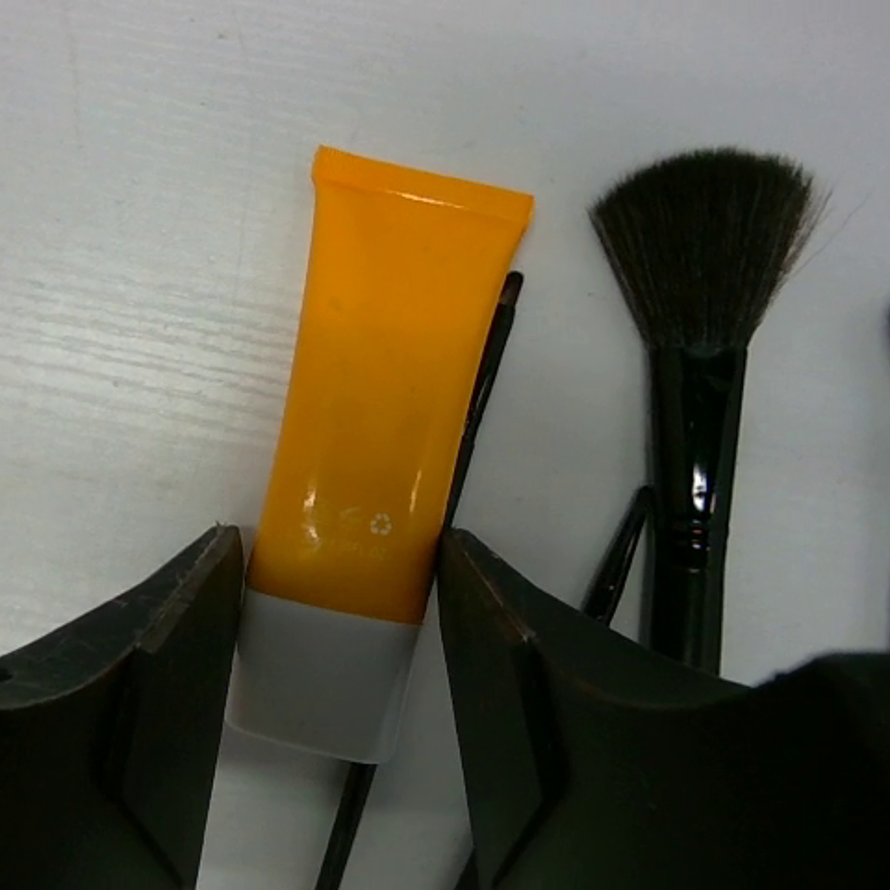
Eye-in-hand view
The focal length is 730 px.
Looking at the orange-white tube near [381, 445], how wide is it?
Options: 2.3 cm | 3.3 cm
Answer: 3.3 cm
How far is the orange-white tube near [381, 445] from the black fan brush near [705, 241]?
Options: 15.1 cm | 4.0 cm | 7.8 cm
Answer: 7.8 cm
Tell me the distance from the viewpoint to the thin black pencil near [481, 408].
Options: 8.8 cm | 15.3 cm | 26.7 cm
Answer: 15.3 cm
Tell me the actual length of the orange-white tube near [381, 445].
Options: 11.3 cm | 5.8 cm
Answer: 11.3 cm
